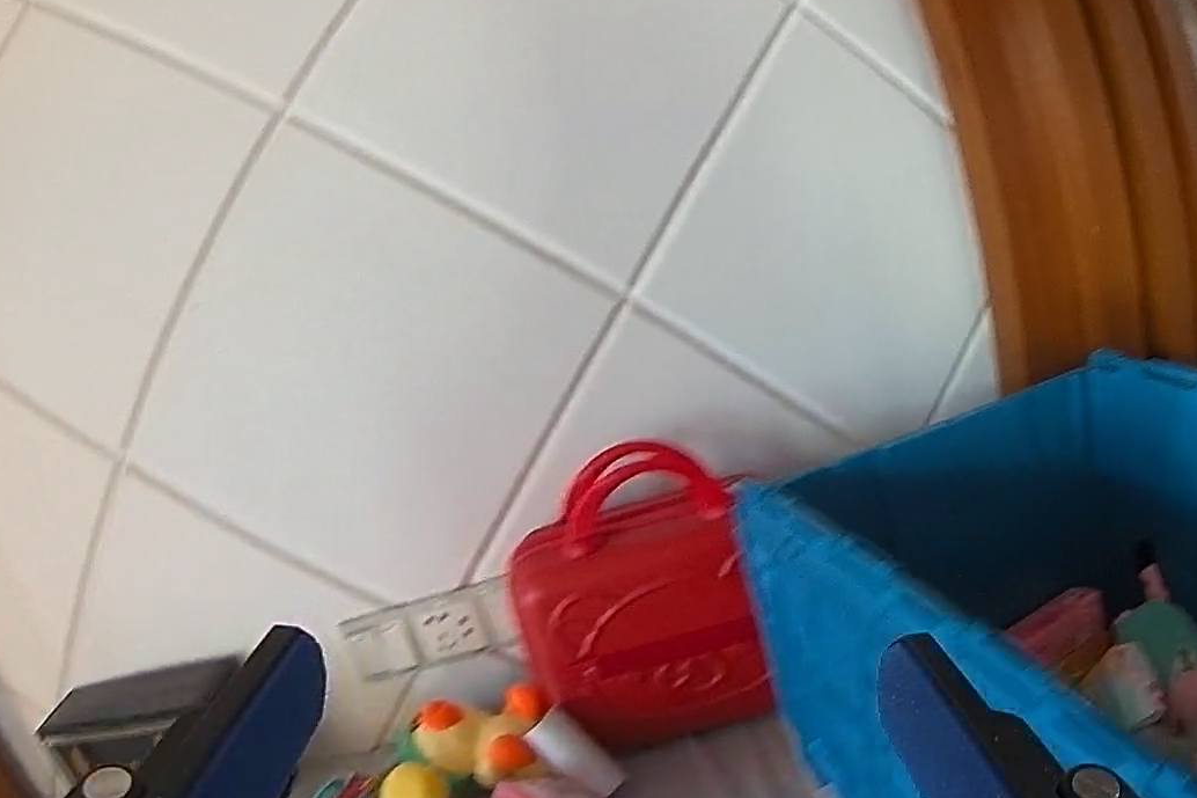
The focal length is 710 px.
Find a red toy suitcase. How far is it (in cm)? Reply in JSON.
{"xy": [638, 614], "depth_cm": 63.3}
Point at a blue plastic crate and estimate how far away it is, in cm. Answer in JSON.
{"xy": [839, 577], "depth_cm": 36.0}
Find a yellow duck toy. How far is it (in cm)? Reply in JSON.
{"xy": [470, 729], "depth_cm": 66.3}
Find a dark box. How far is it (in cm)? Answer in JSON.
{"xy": [133, 712], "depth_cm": 62.5}
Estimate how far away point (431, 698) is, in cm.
78.5
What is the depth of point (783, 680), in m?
0.50
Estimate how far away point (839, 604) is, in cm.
35.5
